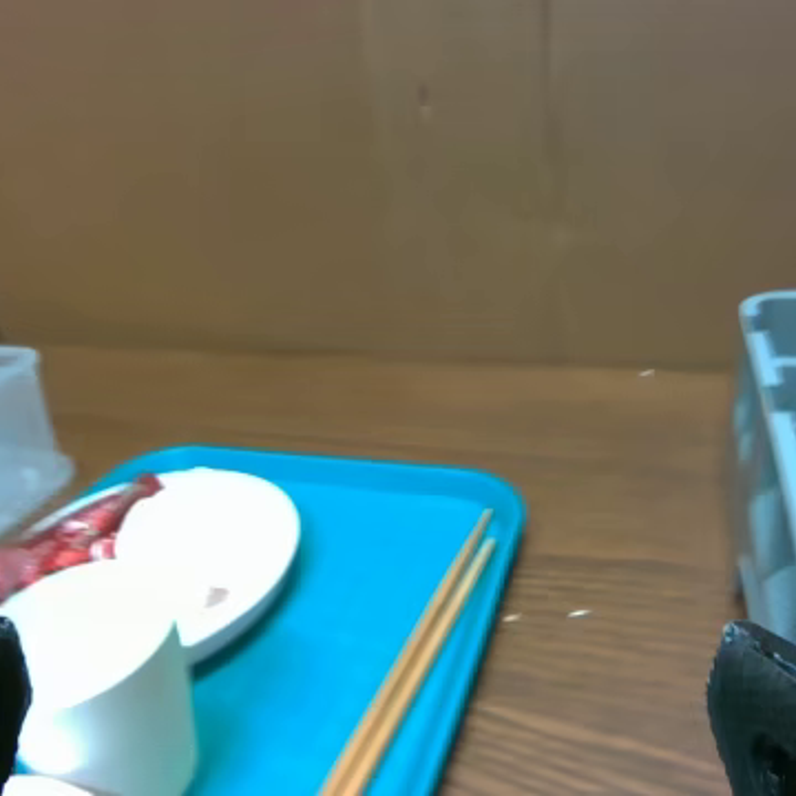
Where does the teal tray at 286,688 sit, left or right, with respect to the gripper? left
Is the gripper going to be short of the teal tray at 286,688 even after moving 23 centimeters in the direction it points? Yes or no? no
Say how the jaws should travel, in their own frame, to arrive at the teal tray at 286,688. 3.8 centimeters to the left, 19.4 centimeters down and 17.6 centimeters forward
